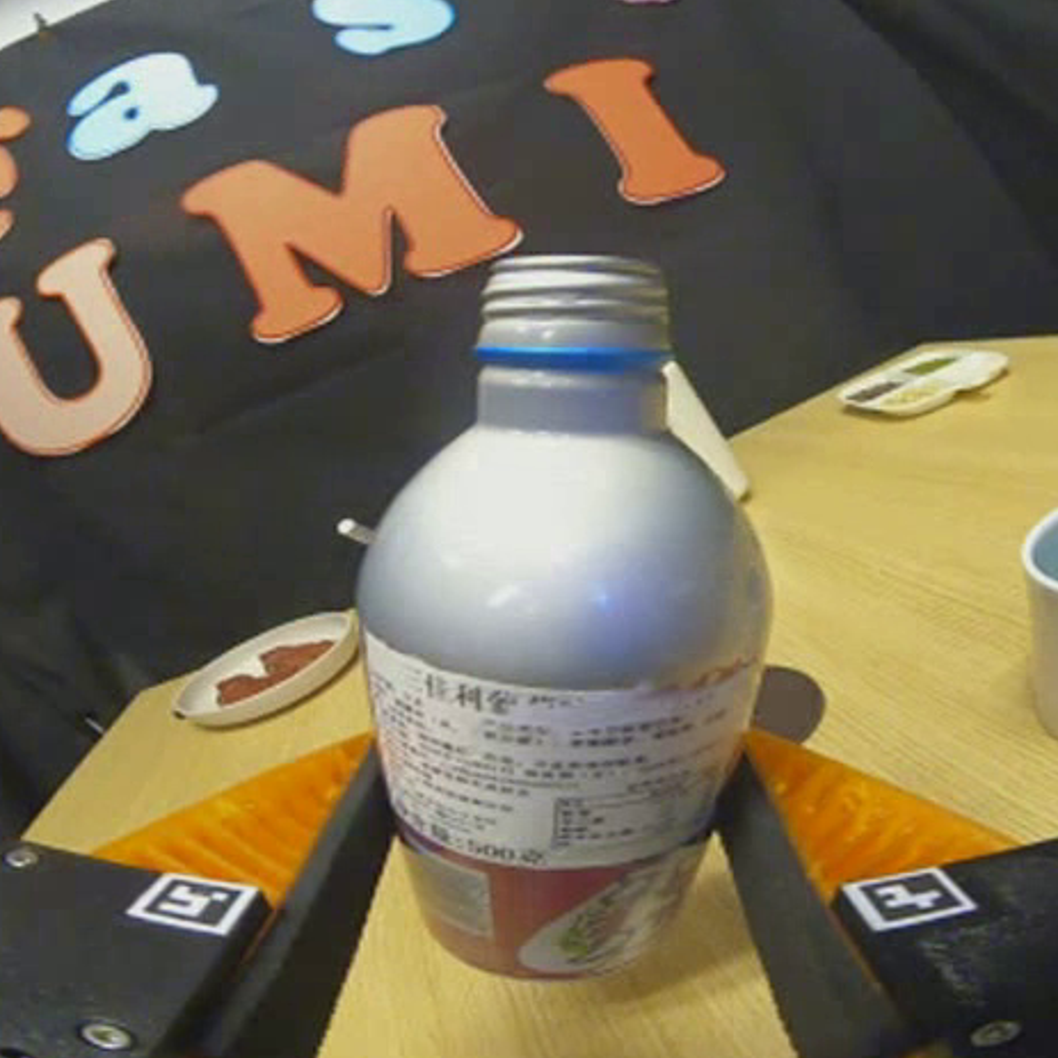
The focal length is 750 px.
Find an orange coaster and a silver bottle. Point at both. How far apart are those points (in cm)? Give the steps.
Orange coaster: at (243, 819), depth ≈ 10.1 cm
Silver bottle: at (560, 615), depth ≈ 8.9 cm
Gap across the image ≈ 6.5 cm
Depth gap = 10.1 − 8.9 = 1.2 cm
Distance = √(gap across the image² + depth gap²) = √(6.5² + 1.2²) = 6.6 cm
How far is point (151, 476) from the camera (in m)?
0.737
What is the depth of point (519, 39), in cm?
67.5
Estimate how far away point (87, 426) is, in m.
0.714
